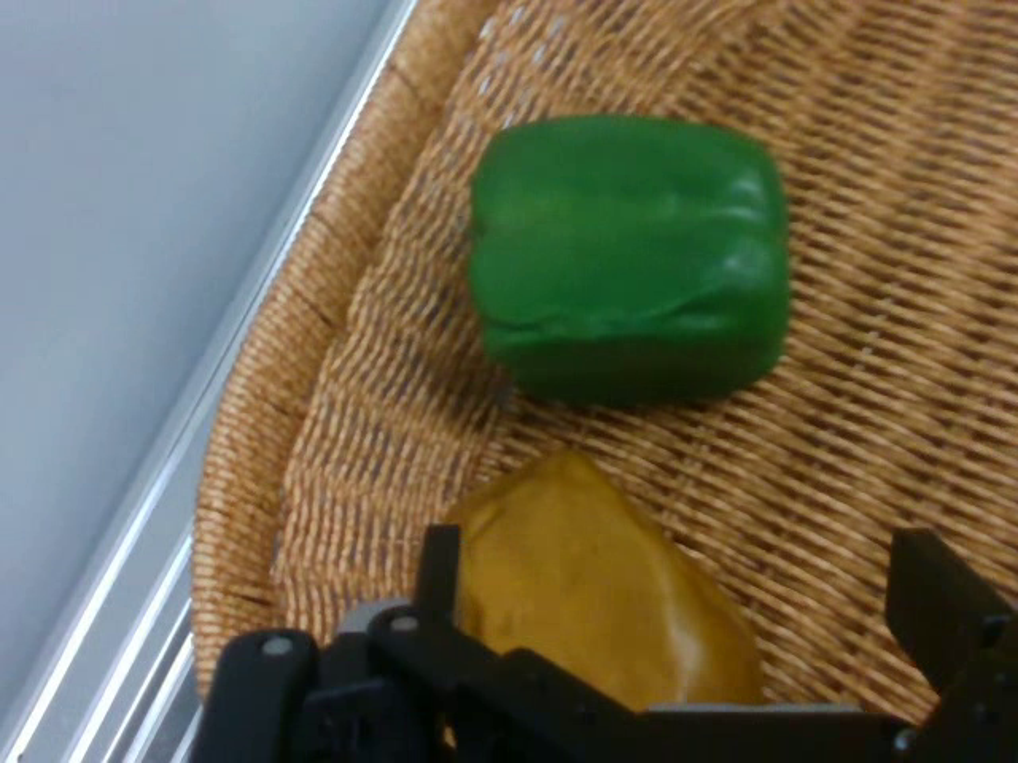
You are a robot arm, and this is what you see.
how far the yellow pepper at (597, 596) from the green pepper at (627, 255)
The 3D distance between the yellow pepper at (597, 596) and the green pepper at (627, 255) comes to 3.2 in.
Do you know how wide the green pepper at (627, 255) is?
The breadth of the green pepper at (627, 255) is about 3.1 in.
